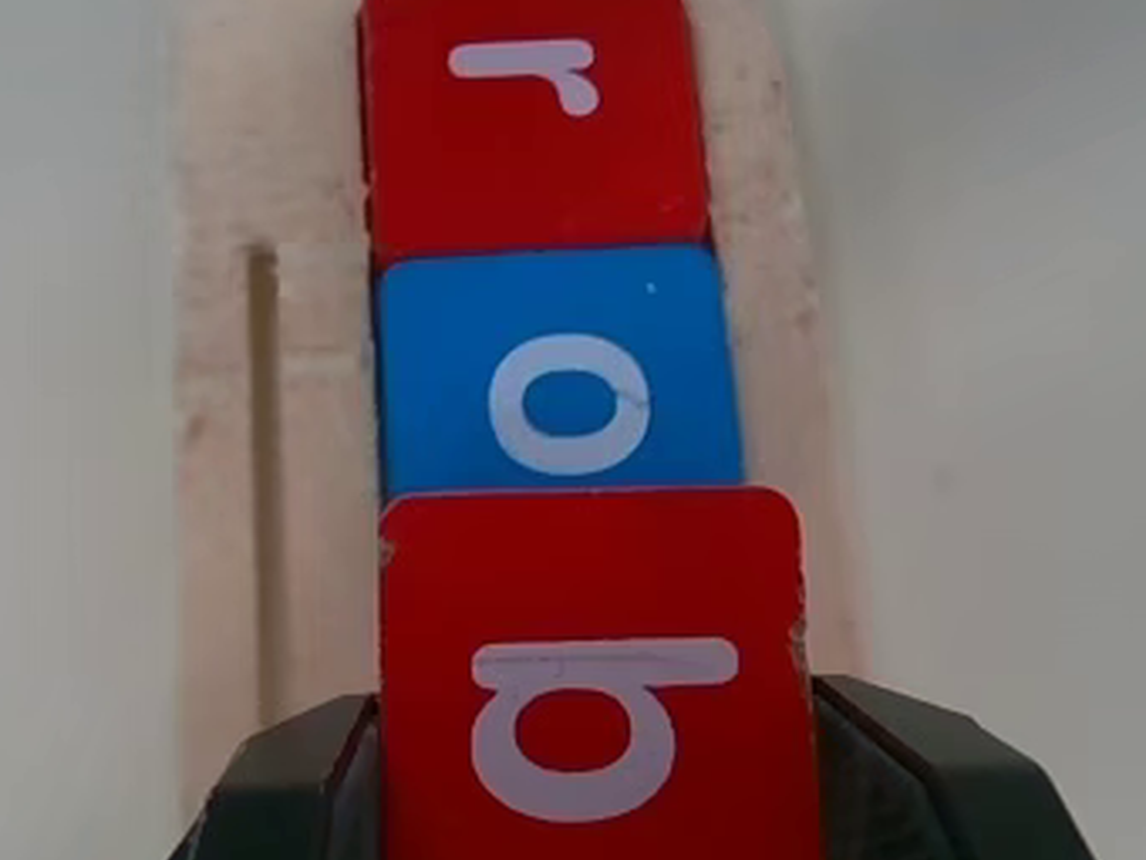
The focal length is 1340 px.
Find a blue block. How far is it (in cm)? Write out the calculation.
Position in the image: (544, 369)
Opposite edges: (379, 375), (729, 364)
Size in pixels = sqrt((729 - 379)**2 + (375 - 364)**2) = 350 px
Actual size ~ 3.2 cm
Distance from the camera = focal length * actual size / size in pixels = 1340 * 3.2 / 350 = 12.3 cm
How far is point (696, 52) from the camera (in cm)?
13.7
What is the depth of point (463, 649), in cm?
9.8
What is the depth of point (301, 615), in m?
0.12
